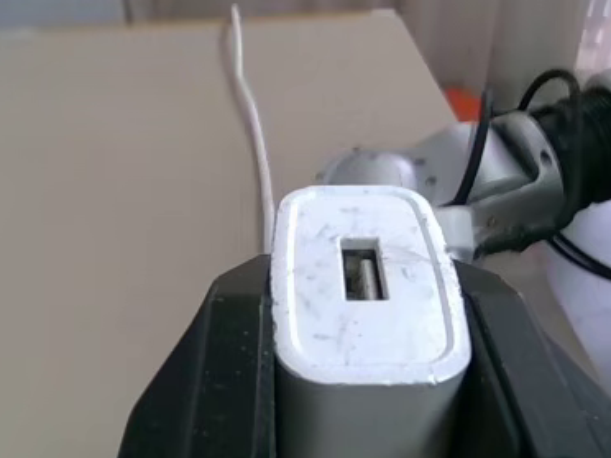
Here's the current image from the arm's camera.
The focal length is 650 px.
> Taking depth into account, what's the distance between pixel (286, 299) and the white charger at pixel (362, 373), in cm?
I get 1.3 centimeters.
> Give the depth of pixel (250, 371) relative to the camera. Answer in cm.
Close to 6.9 centimeters.
> How far away from the viewer does the white charger at pixel (362, 373) sit, in cm?
It's roughly 6.9 centimeters from the lens.
> Say which is more distant from the camera: pixel (286, 299) or pixel (329, 173).
pixel (329, 173)
> Any idea how far pixel (557, 222) is from pixel (281, 352), in cm?
Just about 26.7 centimeters.
